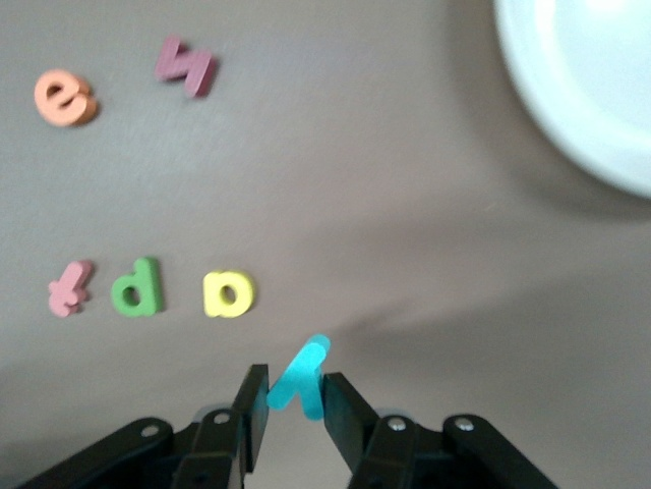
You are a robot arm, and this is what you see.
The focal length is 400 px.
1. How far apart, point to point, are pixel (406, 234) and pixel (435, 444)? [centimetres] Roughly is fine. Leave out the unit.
12
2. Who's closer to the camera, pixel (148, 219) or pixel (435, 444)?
pixel (435, 444)
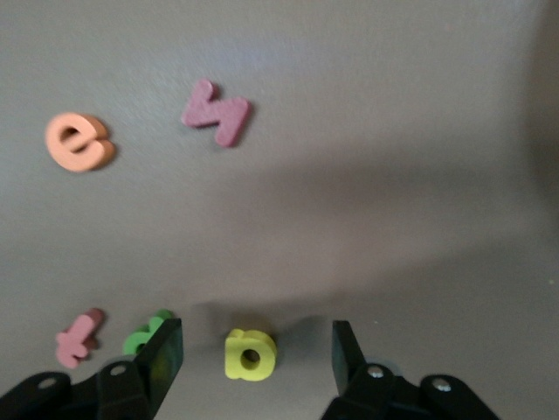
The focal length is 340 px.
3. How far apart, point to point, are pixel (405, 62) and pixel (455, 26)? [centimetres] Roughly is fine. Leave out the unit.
2
